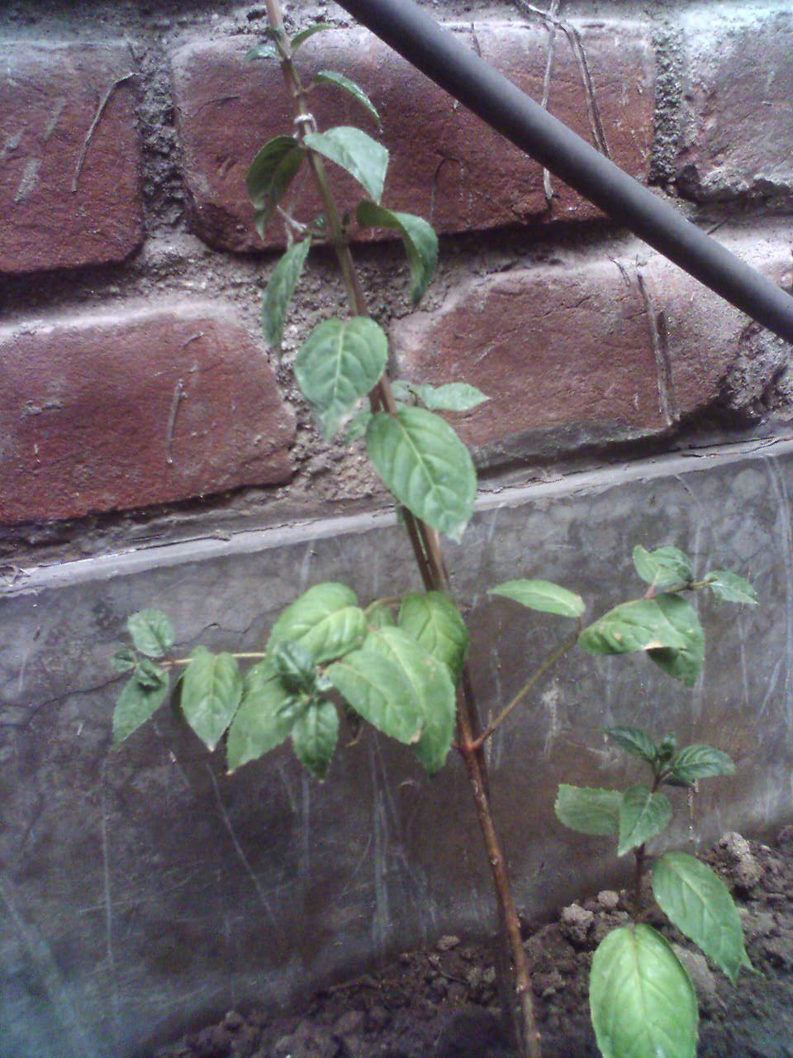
Question: As seen in the photo, which lies farther from the camera: the leaf stem at pixel (529, 686) or the green leaf at pixel (423, 691)?
Answer: leaf stem

Question: How long is the leaf stem at pixel (529, 686) in reality? (in centimeters) Leave out the unit.
Answer: 7.1

Question: What's the physical length of the weathered brick at pixel (415, 124)? (in centimeters) Leave out the unit.
Answer: 23.1

